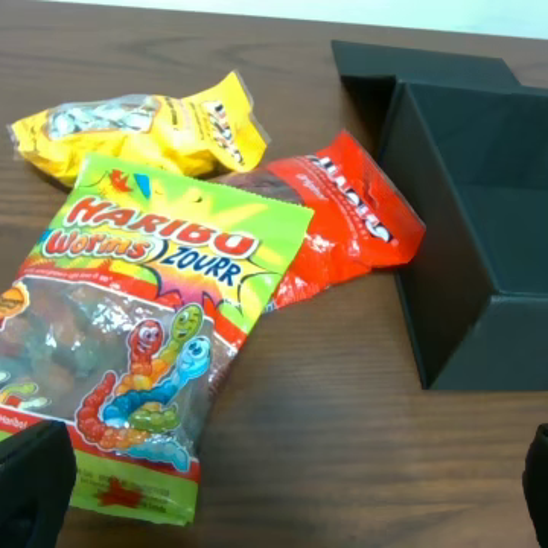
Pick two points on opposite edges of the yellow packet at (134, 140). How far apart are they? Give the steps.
Physical size: about 14.2 cm
Opposite edges: (31, 161), (253, 118)
Apparent size = sqrt((253 - 31)^2 + (161 - 118)^2) = 226 px
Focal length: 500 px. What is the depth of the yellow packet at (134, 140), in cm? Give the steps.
Depth = focal length * physical size / apparent size = 500 * 14.2 / 226 = 31.4 cm
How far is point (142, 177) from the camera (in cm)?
28.6
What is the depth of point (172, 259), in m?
0.237
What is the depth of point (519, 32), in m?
0.625
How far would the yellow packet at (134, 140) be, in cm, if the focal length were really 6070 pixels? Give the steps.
Depth = focal length * physical size / apparent size = 6070 * 14.2 / 226 = 381.4 cm
